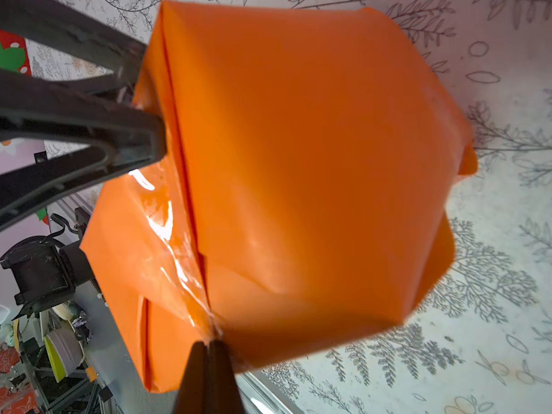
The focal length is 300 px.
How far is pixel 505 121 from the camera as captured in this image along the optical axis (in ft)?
0.501

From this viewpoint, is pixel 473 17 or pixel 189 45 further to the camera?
pixel 473 17

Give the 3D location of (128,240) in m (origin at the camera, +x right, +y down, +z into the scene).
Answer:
(-0.055, 0.012, 0.106)

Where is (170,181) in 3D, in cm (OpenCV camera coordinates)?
(-3.0, -0.7, 8.0)

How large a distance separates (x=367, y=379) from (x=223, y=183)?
0.222 m

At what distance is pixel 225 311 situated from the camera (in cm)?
8.3

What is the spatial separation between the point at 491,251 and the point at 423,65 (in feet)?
0.294

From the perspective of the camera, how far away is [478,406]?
8.02 inches

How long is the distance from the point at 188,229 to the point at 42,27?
6.2 cm

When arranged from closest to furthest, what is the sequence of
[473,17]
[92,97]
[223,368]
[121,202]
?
[92,97]
[223,368]
[121,202]
[473,17]

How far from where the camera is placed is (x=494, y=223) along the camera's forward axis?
0.552 feet

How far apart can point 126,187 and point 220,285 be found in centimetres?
4.8

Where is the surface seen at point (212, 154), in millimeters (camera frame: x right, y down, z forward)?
(-15, -11, 69)

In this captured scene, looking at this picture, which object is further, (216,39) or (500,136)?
(500,136)

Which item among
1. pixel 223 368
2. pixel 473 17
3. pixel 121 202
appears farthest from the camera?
pixel 473 17

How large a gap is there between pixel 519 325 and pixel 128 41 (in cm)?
20.7

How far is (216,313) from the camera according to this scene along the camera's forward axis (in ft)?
0.279

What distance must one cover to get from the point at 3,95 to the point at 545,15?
0.181 meters

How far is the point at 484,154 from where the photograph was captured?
161 millimetres

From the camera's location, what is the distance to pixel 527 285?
6.71 inches

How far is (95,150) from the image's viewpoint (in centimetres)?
7.2

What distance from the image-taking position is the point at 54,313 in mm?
708

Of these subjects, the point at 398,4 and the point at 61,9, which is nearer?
the point at 61,9
